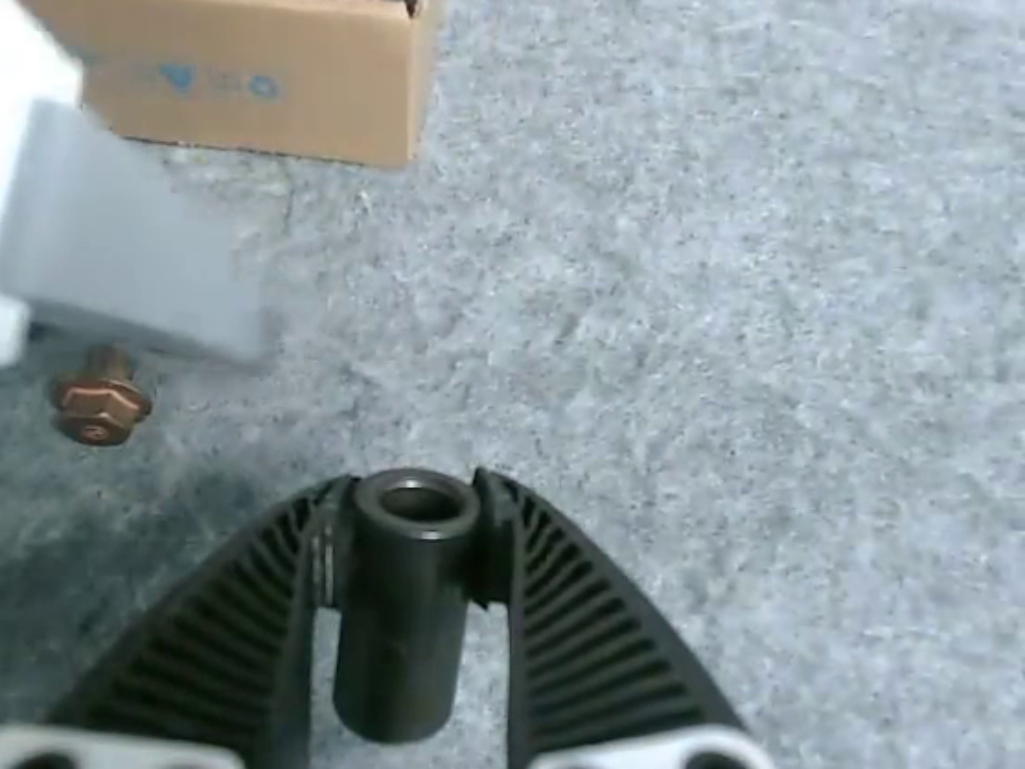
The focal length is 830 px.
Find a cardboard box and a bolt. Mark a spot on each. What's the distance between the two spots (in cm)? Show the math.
Cardboard box: at (201, 50), depth ≈ 20.5 cm
Bolt: at (98, 403), depth ≈ 17.8 cm
Offset across the image ≈ 8.6 cm
Depth offset = 20.5 − 17.8 = 2.7 cm
Straight-line distance = √(offset across the image² + depth offset²) = √(8.6² + 2.7²) = 9.0 cm
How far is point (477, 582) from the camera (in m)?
0.12
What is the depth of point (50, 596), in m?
0.17
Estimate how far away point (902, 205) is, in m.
0.23
